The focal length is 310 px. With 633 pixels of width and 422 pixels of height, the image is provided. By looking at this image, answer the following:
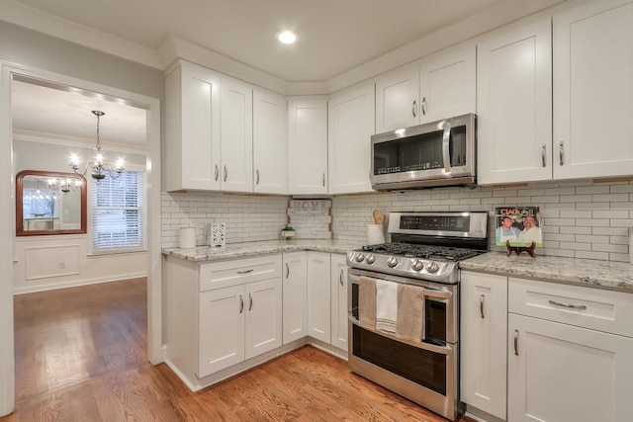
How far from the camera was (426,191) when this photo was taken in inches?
103

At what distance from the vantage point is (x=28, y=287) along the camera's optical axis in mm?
4871

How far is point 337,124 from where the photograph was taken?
9.69ft

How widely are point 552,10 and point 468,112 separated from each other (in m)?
0.67

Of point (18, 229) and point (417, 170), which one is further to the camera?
point (18, 229)

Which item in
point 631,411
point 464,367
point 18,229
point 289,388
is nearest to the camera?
point 631,411

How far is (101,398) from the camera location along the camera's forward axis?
81.1 inches

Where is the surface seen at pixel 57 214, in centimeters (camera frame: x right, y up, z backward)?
(-437, -7, -522)

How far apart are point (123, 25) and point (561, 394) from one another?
3.39 meters

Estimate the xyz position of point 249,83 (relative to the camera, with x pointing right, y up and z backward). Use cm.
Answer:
(-60, 115, -279)

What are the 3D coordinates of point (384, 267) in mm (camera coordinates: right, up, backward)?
(453, -377, -2062)

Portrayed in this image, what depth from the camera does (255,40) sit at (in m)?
2.31

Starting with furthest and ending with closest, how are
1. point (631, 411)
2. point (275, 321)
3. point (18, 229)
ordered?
point (18, 229) → point (275, 321) → point (631, 411)

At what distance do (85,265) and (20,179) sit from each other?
1670mm

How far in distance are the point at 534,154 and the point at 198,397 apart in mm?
2647

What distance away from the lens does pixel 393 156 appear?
246cm

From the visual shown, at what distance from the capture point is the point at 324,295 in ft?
8.68

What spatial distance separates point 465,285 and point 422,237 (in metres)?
0.75

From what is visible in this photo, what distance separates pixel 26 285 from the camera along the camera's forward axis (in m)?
4.86

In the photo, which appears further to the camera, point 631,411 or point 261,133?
point 261,133

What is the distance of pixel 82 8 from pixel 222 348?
2422 mm

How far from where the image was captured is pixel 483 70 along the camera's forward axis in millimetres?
2043
